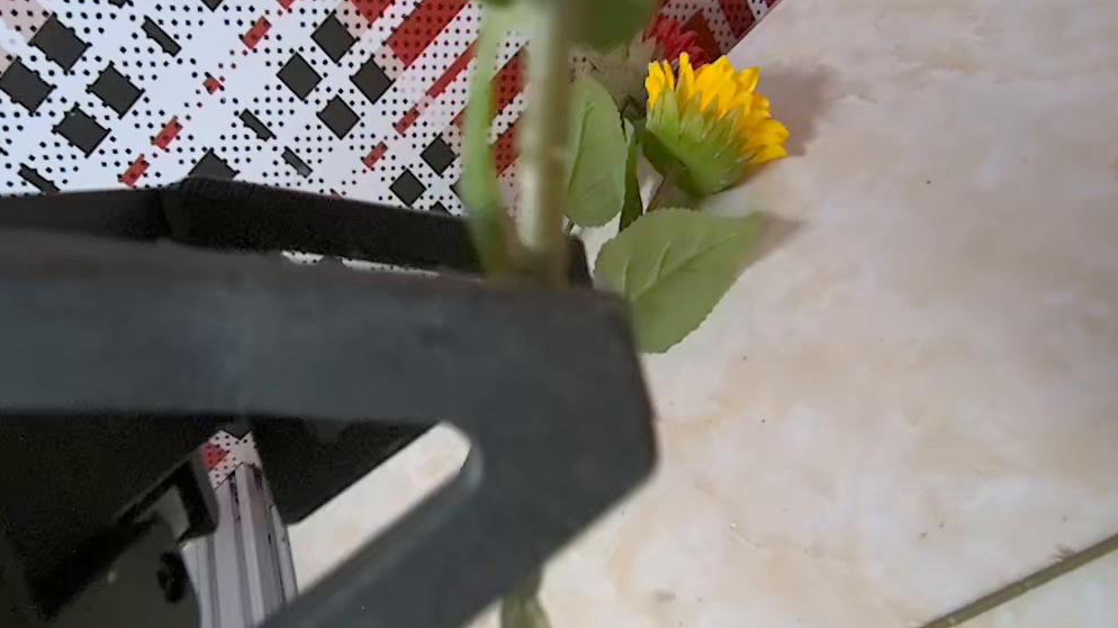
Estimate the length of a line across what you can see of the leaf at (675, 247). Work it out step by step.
Physical size ≈ 5.9 cm
Opposite edges: (650, 212), (715, 303)
Apparent size = √((715 − 650)² + (303 − 212)²) = 112 px
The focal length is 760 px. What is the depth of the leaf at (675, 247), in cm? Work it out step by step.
Distance from the camera = focal length × physical size / apparent size = 760 × 5.9 / 112 = 40.0 cm
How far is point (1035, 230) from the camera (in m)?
0.32
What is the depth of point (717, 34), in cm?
56.4
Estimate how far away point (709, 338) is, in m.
0.40
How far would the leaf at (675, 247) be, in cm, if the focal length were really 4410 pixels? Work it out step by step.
Distance from the camera = focal length × physical size / apparent size = 4410 × 5.9 / 112 = 232.3 cm
